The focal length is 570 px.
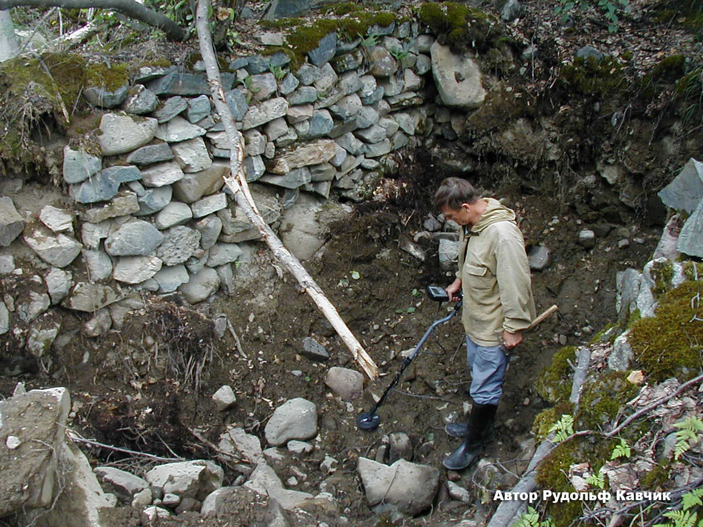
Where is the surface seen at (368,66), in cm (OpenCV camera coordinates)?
(16, -183, 530)

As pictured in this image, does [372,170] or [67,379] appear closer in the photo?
[67,379]

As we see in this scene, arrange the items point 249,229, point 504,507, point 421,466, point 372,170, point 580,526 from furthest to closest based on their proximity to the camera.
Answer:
1. point 372,170
2. point 249,229
3. point 421,466
4. point 504,507
5. point 580,526

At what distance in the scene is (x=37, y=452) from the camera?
241cm

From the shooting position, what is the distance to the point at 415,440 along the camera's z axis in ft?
12.7

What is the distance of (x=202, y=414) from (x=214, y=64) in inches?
97.2

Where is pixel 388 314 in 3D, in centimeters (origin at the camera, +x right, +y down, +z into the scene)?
(31, 43, 484)

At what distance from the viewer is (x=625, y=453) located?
85.1 inches

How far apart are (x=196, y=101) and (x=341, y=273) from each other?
1799 mm

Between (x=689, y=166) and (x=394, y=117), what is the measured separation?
2.66 meters

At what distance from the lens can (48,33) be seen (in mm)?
4395

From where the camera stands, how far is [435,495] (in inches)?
132

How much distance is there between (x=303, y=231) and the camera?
16.1 feet

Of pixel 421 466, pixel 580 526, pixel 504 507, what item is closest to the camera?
pixel 580 526

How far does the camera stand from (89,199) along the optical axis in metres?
3.77

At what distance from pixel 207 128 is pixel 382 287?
1940 mm

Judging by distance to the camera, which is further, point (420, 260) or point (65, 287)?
point (420, 260)

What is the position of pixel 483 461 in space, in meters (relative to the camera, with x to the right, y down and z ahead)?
(0.83, 1.25, 3.60)

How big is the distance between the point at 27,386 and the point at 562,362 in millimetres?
3316

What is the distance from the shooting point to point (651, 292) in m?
2.99

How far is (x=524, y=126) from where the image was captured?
5586 mm

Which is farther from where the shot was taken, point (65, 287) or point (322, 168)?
point (322, 168)

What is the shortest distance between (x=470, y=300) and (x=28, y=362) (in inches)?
112
